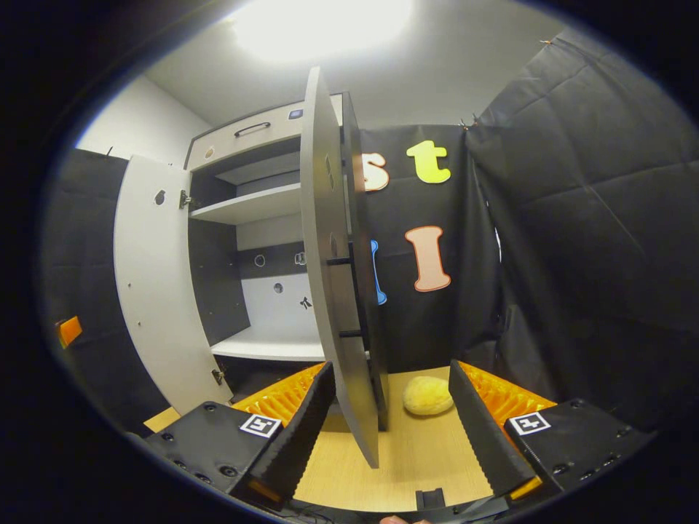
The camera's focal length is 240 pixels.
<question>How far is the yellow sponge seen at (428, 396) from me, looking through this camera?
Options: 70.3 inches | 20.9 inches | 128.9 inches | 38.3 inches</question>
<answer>20.9 inches</answer>
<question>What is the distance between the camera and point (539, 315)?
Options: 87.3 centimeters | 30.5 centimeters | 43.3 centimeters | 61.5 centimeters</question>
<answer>61.5 centimeters</answer>
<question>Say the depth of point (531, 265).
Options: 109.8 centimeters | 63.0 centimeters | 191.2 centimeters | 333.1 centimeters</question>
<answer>63.0 centimeters</answer>
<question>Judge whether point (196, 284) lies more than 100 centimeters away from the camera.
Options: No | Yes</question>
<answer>No</answer>
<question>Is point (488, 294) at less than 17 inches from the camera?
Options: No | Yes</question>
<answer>No</answer>
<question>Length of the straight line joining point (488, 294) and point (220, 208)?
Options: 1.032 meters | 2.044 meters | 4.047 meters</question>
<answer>1.032 meters</answer>
